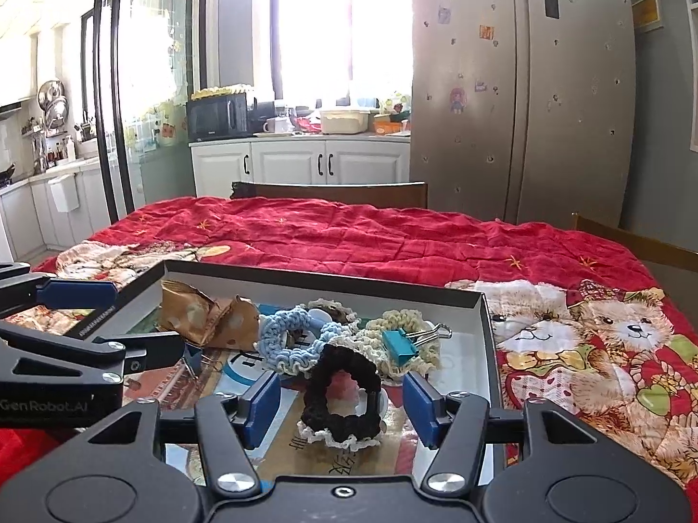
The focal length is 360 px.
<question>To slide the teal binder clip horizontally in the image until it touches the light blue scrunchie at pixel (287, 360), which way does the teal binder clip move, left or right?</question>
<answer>left</answer>
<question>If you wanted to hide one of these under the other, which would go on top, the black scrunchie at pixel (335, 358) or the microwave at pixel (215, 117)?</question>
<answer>the microwave</answer>
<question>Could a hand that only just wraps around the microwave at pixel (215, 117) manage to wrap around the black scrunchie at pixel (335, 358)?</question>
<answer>yes</answer>
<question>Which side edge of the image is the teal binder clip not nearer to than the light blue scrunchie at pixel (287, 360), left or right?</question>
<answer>left</answer>
